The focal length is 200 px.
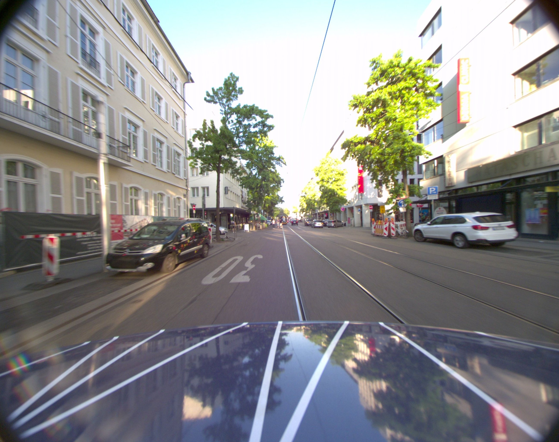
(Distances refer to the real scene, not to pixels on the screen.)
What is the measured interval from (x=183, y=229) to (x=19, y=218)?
15.6 ft

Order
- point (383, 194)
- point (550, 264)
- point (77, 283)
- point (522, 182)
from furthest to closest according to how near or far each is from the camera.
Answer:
point (383, 194)
point (522, 182)
point (550, 264)
point (77, 283)

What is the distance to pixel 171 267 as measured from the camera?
6597 millimetres

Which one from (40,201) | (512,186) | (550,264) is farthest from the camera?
(512,186)

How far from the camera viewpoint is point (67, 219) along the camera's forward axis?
25.1ft

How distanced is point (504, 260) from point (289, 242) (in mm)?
10668

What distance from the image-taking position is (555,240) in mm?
10084

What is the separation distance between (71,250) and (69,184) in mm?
2979

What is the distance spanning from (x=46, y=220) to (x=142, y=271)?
469cm

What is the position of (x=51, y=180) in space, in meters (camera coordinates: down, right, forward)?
(-1.68, -9.14, 7.83)

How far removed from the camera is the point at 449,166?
1556 cm

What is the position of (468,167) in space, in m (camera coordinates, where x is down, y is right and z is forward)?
(-4.05, 13.69, 14.33)

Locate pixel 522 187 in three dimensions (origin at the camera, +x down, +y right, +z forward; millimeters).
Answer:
(-1861, 12504, 10137)

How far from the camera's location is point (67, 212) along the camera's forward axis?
842 cm

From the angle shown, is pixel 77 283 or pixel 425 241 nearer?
pixel 77 283

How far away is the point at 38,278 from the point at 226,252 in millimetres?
6734

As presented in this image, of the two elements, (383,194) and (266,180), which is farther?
(266,180)

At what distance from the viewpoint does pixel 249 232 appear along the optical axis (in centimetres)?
3003

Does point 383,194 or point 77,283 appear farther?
point 383,194

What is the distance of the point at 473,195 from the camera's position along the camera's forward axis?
13033 millimetres

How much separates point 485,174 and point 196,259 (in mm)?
18406

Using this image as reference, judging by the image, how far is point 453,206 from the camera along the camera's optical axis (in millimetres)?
18778

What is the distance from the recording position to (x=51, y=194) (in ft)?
25.7
